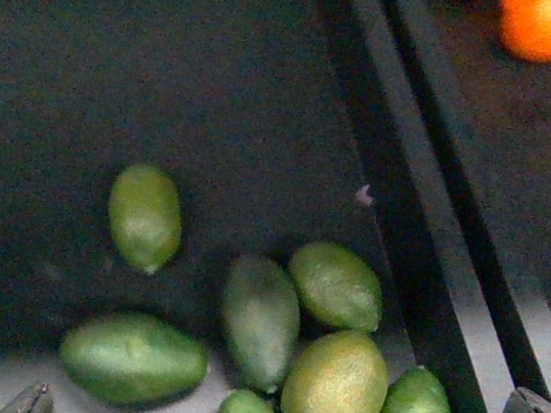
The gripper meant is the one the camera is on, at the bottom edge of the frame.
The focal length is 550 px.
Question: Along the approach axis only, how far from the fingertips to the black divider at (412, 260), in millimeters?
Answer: ~290 millimeters

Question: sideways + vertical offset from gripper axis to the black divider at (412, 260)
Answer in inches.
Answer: Right by 5.0 inches / down by 4.9 inches

